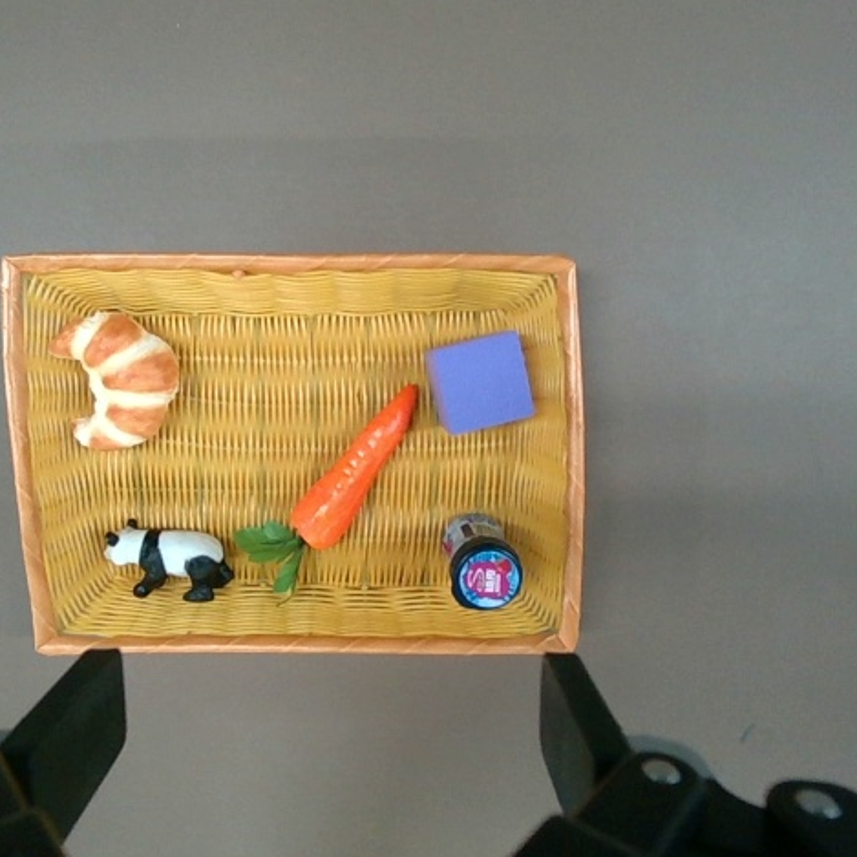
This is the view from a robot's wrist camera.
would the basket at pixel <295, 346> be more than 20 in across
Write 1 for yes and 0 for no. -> 0
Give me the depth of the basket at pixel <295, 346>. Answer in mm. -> 543
